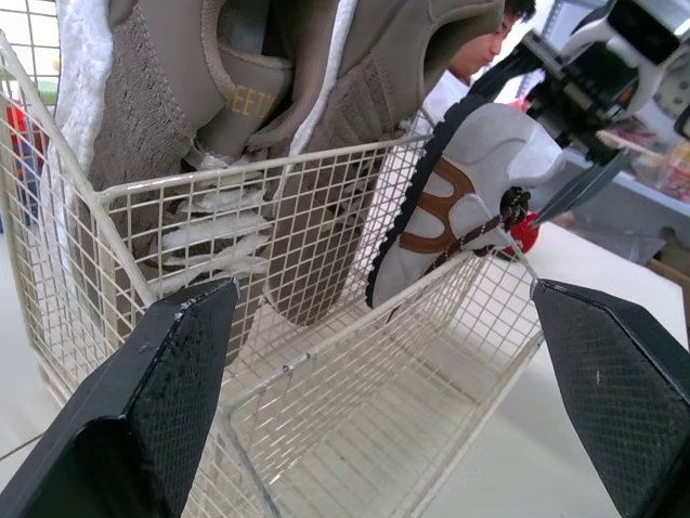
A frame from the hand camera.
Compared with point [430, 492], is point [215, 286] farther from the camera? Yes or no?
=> no
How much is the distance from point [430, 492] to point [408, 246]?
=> The distance is about 14.4 centimeters.
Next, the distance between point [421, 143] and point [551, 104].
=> About 8.5 centimeters apart.
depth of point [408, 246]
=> I'd estimate 26.7 centimeters.
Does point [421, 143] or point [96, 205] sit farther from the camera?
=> Point [421, 143] is more distant.
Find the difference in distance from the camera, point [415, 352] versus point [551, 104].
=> Around 11.2 centimeters deeper.
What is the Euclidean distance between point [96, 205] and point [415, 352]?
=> Estimated: 29.7 centimeters.
